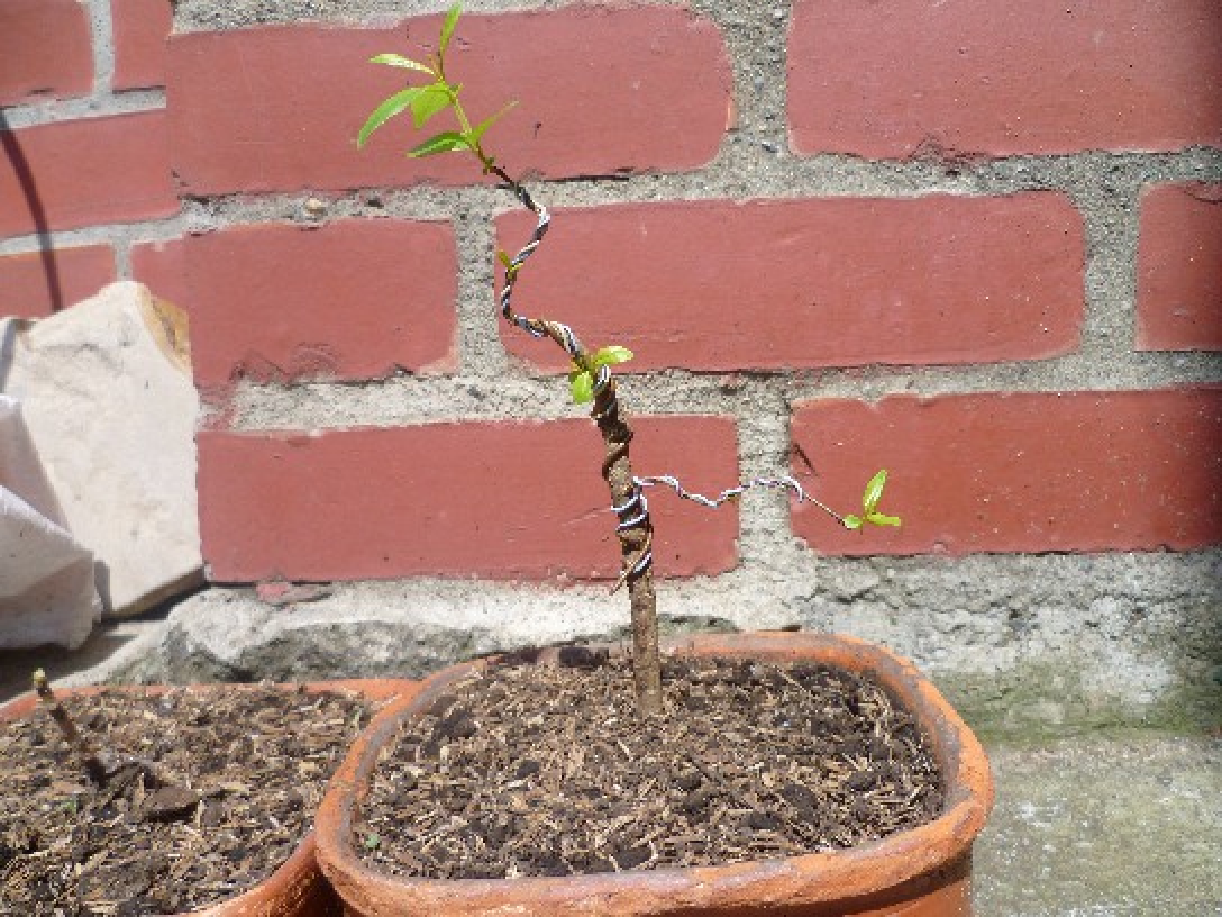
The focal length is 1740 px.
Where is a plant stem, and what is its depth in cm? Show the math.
Location: (612, 477)
Edges: (477, 144), (661, 711)
Size in pixels = √((661 - 477)² + (711 - 144)²) = 596 px
True size ≈ 19.2 cm
Depth = focal length × true size / size in pixels = 1740 × 19.2 / 596 = 56.1 cm
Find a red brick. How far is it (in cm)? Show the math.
Location: (807, 279)
Edges: (520, 284), (1081, 279)
Size in pixels = √((1081 - 520)² + (284 - 279)²) = 561 px
True size ≈ 20.6 cm
Depth = focal length × true size / size in pixels = 1740 × 20.6 / 561 = 63.9 cm
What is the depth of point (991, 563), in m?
0.648
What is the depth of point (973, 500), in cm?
64.6
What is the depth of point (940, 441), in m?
0.644
